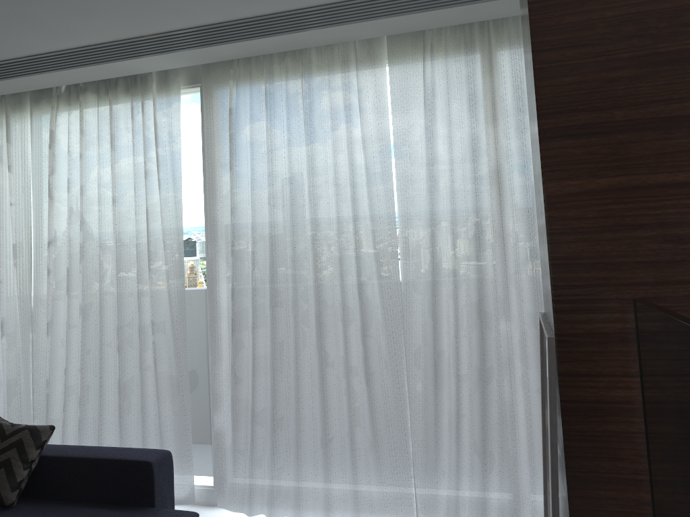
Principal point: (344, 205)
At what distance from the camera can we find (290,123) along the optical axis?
10.9ft

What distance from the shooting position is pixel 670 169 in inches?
49.8

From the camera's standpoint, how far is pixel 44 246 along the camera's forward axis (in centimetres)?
382

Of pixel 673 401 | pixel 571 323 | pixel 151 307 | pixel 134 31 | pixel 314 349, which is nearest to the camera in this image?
pixel 673 401

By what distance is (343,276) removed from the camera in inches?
125

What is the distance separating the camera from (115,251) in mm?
3599

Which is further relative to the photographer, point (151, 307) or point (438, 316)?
point (151, 307)

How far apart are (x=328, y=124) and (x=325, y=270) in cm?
81

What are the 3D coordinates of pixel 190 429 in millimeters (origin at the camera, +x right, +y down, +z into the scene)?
(-892, 1292, 3435)

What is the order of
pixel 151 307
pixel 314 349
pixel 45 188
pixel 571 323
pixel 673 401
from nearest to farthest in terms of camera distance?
pixel 673 401 → pixel 571 323 → pixel 314 349 → pixel 151 307 → pixel 45 188

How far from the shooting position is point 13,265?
3.89 m

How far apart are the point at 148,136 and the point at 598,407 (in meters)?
3.03

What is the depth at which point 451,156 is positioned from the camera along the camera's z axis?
3061 millimetres

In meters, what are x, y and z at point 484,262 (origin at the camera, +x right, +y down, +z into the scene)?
(0.69, 0.28, 2.96)

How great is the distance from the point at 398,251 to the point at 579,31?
2120mm

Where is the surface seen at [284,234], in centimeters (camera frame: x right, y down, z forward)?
(-34, 16, 332)

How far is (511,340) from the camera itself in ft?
9.58

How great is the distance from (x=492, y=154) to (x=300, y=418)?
1723 millimetres

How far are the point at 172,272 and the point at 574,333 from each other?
271 cm

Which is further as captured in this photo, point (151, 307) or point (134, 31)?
point (151, 307)

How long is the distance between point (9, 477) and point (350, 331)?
1.75 meters

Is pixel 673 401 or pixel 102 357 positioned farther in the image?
pixel 102 357

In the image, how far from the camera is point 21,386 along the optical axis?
12.5 feet
